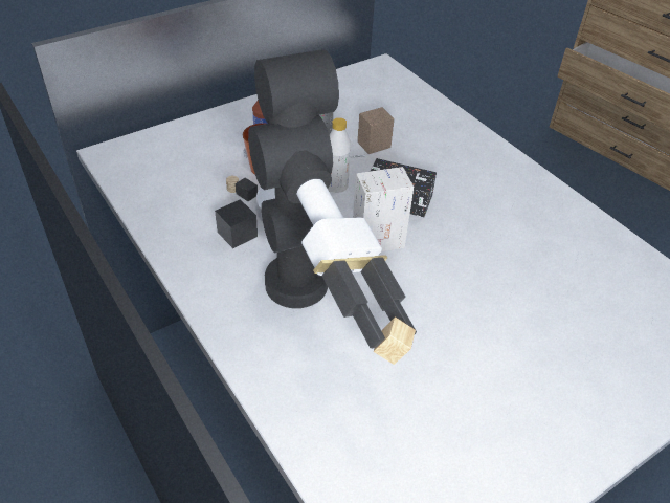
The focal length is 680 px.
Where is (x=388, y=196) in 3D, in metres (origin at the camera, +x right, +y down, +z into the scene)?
(0.103, -0.105, 1.303)

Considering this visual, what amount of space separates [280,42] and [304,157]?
1.013 meters

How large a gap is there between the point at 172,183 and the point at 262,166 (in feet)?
2.041

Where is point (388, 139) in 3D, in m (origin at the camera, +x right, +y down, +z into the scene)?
(0.131, -0.270, 1.644)

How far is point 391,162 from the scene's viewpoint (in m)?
1.512

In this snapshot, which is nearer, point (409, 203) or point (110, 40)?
point (409, 203)

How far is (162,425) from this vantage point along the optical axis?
1107mm

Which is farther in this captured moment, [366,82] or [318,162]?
[366,82]

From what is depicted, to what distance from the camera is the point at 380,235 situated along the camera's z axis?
1372 millimetres

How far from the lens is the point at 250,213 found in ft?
4.553

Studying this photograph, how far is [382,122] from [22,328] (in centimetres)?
147.8

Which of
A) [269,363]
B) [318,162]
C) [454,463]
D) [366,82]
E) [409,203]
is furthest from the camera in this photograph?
[366,82]

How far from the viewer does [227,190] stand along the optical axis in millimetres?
1526

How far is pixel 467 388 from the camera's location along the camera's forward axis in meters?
1.178

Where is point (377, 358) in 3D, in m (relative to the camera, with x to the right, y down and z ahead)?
(0.076, 0.192, 1.216)

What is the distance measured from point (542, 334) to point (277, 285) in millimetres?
505

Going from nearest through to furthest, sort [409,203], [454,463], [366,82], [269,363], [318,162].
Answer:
[318,162], [454,463], [269,363], [409,203], [366,82]

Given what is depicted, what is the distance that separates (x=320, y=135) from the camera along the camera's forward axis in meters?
0.979

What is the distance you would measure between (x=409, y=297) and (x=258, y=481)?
918 mm

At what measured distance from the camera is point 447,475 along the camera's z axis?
106.2 cm

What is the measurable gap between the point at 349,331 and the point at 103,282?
0.448 meters

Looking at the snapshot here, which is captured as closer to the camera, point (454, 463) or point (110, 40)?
point (454, 463)

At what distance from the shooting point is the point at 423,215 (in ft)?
4.871
